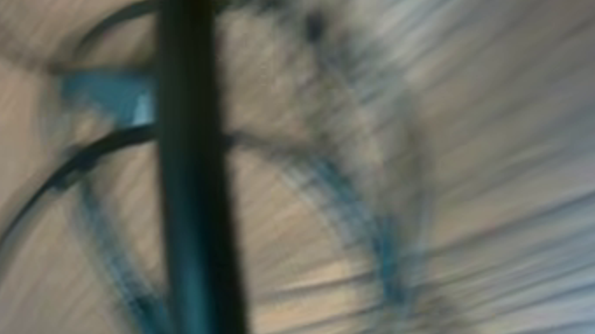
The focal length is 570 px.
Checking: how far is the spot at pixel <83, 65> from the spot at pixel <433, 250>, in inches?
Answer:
5.2 inches
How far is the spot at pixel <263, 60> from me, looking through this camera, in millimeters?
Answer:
161 millimeters
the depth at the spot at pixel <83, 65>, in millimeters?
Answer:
195 millimeters
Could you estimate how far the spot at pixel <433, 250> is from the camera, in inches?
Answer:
6.2 inches
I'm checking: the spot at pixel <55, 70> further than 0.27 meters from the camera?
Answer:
no
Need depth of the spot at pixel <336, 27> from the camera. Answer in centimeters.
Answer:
14.7 centimeters
